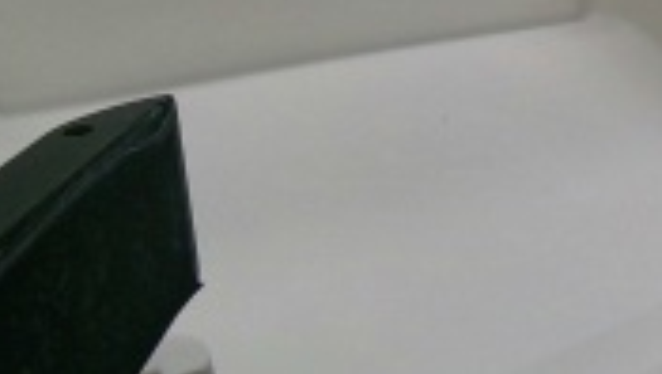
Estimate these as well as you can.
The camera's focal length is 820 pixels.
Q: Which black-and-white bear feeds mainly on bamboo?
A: The giant panda
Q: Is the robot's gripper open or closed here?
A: It can't be told from this photo, because no pair of fingers is clearly in view.
Q: Say the depth of the surface at column 145, row 232. Give it in millimeters. Reply in plain English.
A: The camera's distance to the surface at column 145, row 232 comes out to 89 millimetres.
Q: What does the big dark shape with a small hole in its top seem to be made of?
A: It looks like plastic or painted metal, though the blur makes it hard to be sure.
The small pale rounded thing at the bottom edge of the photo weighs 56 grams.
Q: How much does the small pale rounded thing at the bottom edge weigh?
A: 56 grams
Q: Checking: how far is the spot at column 467, row 149 from my camera right now in millimeters? Reply in plain English.
A: The spot at column 467, row 149 is at a depth of 288 millimetres.
Q: The surface at column 221, row 119 — depth in millimeters? Reply in plain English.
A: The surface at column 221, row 119 lies at roughly 295 millimetres from the camera.
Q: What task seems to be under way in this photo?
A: Not clear from this view
